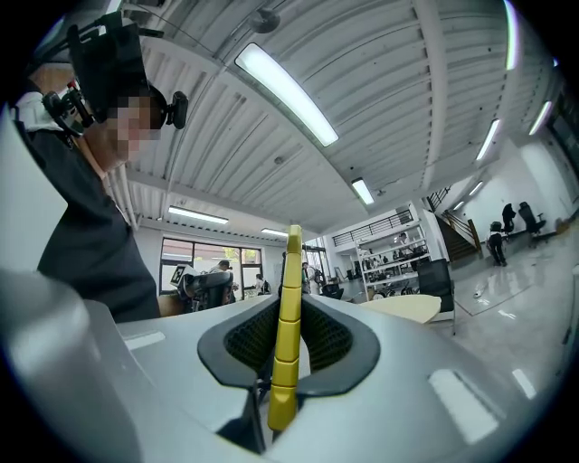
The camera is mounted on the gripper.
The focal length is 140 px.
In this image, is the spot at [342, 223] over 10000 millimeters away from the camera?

No.

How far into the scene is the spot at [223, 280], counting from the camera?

29.0 centimeters.

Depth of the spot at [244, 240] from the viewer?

482.7 centimeters.

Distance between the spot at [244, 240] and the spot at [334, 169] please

394.3 centimeters.

